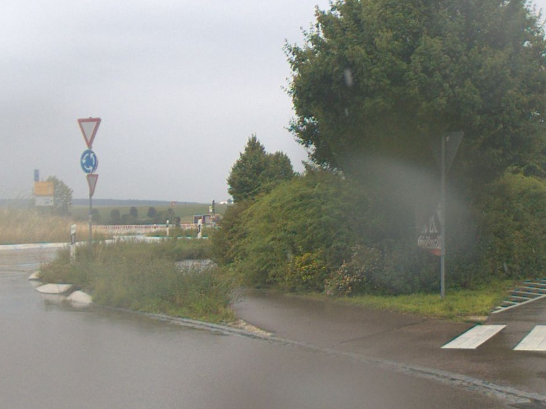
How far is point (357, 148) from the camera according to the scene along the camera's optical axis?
18.5m

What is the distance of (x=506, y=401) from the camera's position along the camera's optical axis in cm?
874

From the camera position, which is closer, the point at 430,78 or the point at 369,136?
the point at 430,78

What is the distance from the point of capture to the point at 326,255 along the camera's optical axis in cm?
2096

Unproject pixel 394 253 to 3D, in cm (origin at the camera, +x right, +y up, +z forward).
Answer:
(227, -88, 1919)

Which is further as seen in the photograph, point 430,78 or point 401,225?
point 401,225

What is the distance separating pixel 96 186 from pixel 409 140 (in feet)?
32.8

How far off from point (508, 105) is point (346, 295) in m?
4.56

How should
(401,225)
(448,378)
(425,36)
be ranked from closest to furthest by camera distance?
(448,378)
(425,36)
(401,225)

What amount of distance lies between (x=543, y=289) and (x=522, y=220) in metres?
1.42

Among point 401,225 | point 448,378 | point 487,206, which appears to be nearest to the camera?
point 448,378

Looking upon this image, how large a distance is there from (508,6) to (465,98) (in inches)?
76.9

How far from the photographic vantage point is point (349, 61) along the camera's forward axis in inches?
702

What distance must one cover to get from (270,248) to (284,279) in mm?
984

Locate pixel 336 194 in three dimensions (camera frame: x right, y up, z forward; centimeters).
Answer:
(140, 20, 2282)

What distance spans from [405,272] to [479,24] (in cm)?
442

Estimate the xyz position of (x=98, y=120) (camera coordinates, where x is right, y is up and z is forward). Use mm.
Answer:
(-4443, 2038, 25980)

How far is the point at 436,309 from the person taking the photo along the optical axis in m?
15.8

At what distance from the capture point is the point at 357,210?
2231 centimetres

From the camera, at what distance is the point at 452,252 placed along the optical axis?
61.6 feet

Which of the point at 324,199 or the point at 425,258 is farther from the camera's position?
the point at 324,199

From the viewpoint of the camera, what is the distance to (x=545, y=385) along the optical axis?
30.0ft

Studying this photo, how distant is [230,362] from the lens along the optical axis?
11111mm
